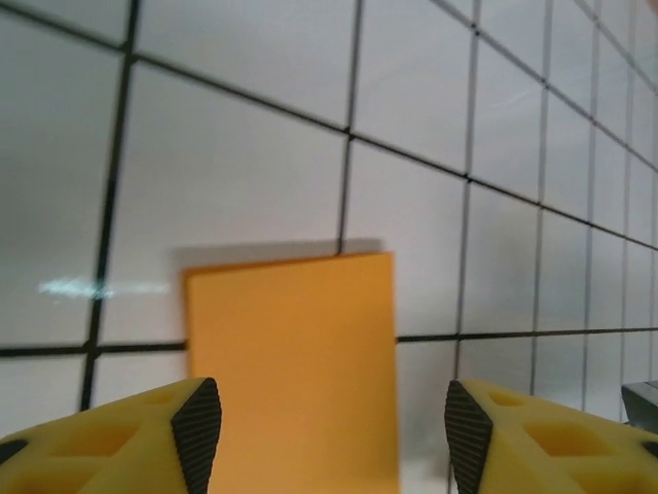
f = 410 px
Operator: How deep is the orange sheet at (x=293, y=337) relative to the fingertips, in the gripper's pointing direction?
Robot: 73 mm.
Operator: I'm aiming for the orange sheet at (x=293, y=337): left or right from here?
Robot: Left.
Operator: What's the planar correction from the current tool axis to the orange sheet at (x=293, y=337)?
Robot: Left: 16 mm and down: 41 mm.
